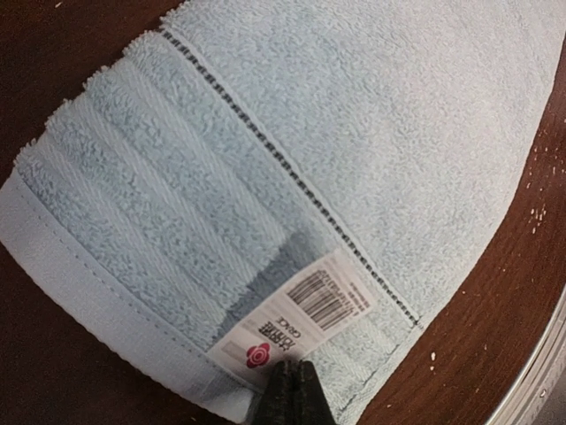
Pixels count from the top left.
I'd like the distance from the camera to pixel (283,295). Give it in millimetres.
Pixel (283,295) lies at roughly 94 millimetres from the camera.
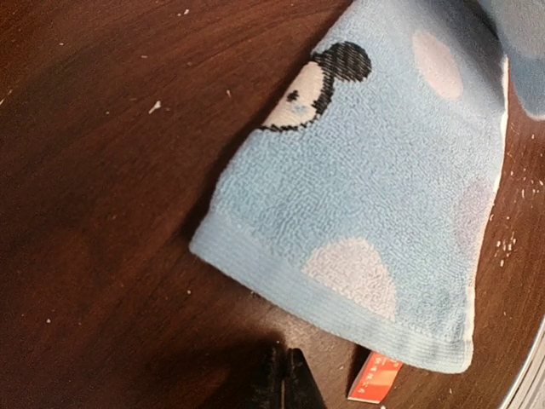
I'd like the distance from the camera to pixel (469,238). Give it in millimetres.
Pixel (469,238) lies at roughly 121 millimetres from the camera.
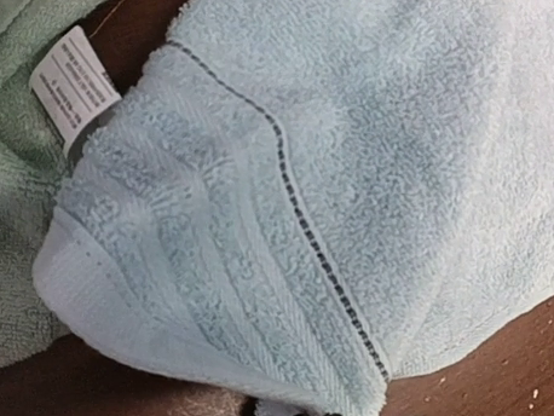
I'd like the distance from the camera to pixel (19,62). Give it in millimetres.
Pixel (19,62) lies at roughly 106 millimetres from the camera.
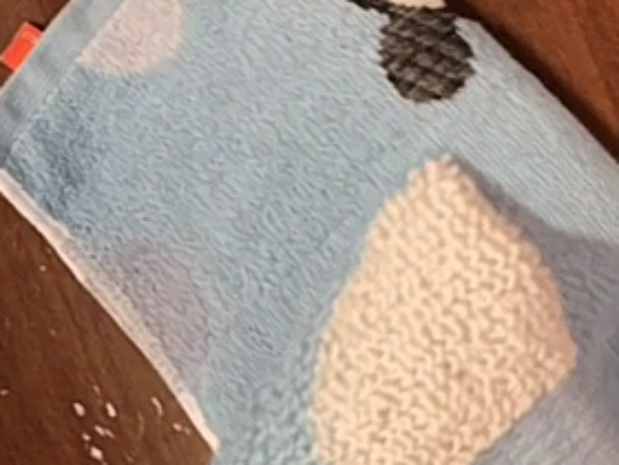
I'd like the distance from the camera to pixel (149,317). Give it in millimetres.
Pixel (149,317) lies at roughly 204 millimetres from the camera.
